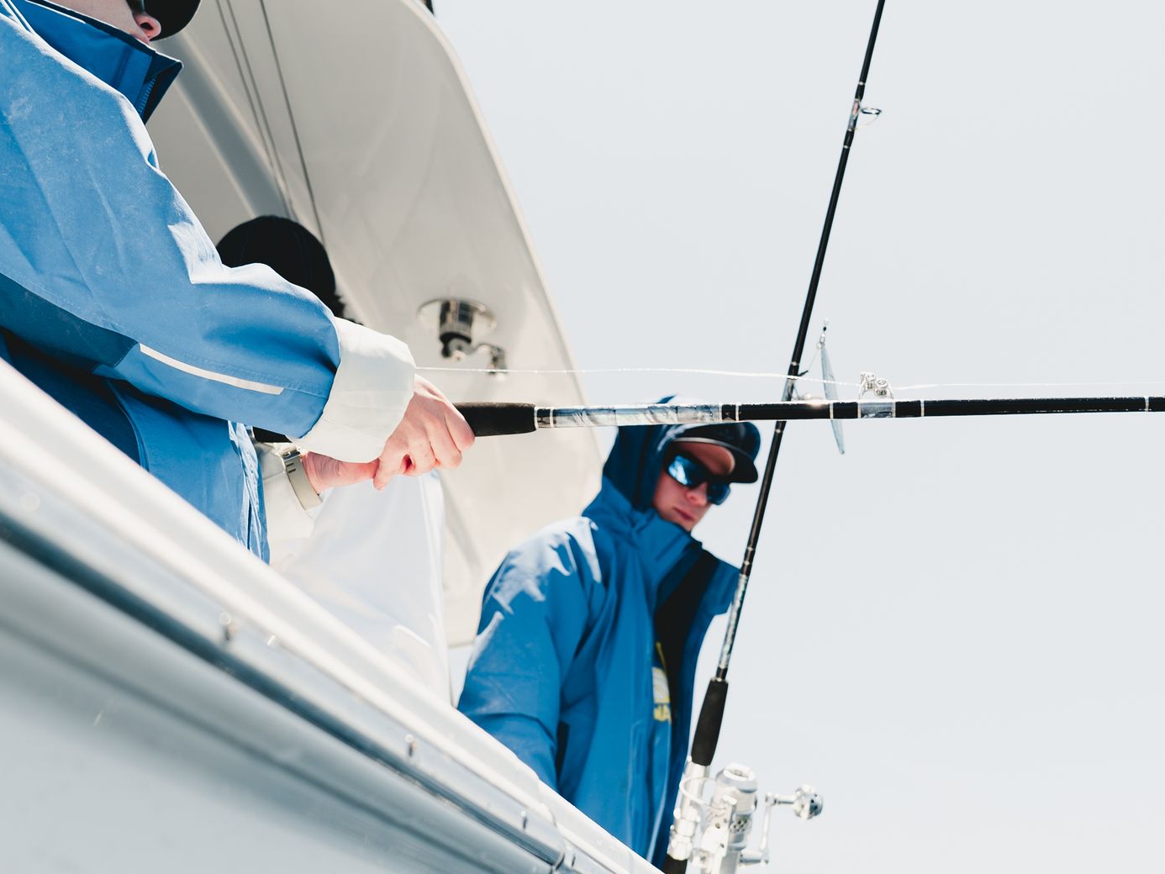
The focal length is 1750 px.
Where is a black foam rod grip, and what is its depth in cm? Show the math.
Position in the image: (473, 416)
Opposite edges: (253, 435), (539, 416)
Apparent span = √((539 − 253)² + (435 − 416)²) = 287 px
Actual span ≈ 35.9 cm
Depth = focal length × actual span / apparent span = 1750 × 35.9 / 287 = 218.9 cm
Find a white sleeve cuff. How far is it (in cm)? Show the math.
Position in the image: (362, 396)
Opposite edges: (338, 460), (386, 335)
Apparent span = √((386 − 338)² + (460 − 335)²) = 134 px
Actual span ≈ 13.0 cm
Depth = focal length × actual span / apparent span = 1750 × 13.0 / 134 = 169.8 cm
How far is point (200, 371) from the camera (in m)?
1.59
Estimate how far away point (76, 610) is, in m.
0.95
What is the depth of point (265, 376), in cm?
162.0
